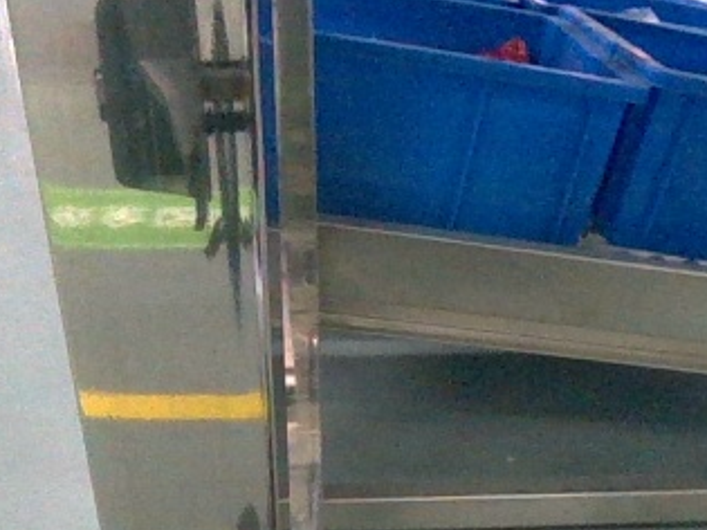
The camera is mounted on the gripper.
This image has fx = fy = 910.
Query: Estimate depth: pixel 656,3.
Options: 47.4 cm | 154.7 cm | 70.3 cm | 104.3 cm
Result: 154.7 cm
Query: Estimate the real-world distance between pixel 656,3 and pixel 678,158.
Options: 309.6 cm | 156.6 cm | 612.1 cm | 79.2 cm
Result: 79.2 cm
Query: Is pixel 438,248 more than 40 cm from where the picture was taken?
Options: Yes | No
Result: Yes
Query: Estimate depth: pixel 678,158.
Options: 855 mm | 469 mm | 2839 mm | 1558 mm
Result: 855 mm
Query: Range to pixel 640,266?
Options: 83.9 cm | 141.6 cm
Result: 83.9 cm
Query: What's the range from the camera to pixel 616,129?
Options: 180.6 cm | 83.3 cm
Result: 83.3 cm
